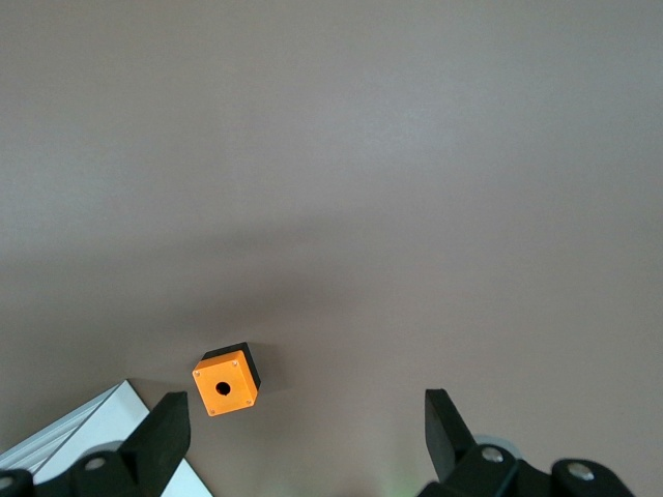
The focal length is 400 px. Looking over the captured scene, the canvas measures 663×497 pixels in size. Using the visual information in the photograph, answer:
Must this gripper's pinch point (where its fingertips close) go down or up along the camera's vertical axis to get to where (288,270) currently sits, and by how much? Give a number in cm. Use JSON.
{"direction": "up", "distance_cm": 2.8}

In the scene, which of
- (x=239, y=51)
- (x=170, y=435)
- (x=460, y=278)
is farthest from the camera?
(x=460, y=278)

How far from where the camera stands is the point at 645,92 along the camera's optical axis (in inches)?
22.10

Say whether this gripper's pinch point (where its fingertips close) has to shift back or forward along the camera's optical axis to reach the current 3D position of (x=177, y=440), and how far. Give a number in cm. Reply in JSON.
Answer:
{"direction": "back", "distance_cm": 2.4}

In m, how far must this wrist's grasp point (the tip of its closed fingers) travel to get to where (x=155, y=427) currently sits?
0.060

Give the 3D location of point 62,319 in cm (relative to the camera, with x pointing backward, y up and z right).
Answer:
(-64.3, -11.2, -43.9)

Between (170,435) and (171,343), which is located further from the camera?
(171,343)

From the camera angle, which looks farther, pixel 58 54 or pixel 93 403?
pixel 93 403

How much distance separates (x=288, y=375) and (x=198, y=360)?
150mm

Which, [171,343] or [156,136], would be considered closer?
[156,136]

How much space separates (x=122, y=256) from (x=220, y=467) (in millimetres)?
402

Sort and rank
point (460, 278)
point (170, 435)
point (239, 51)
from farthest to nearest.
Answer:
1. point (460, 278)
2. point (239, 51)
3. point (170, 435)

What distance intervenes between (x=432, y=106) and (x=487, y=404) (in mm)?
488

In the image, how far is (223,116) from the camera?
575 mm

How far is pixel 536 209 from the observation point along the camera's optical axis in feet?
1.963

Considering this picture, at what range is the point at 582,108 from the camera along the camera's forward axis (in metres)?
0.567

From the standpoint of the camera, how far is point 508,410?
0.669 m

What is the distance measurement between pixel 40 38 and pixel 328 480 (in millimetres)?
822

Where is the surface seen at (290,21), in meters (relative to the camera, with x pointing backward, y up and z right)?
(-0.548, 0.315, -0.060)

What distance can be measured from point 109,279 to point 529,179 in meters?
0.662

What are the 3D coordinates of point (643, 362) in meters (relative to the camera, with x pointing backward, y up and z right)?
(-0.648, -0.184, 0.505)

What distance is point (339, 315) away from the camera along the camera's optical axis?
2.091ft

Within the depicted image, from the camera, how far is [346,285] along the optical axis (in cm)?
62.7

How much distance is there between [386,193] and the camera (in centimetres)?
59.6

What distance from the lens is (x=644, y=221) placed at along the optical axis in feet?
1.966

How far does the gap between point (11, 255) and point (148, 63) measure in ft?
1.210

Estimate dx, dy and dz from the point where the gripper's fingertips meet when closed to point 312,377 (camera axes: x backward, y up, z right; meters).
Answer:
(-0.496, -0.150, -0.025)
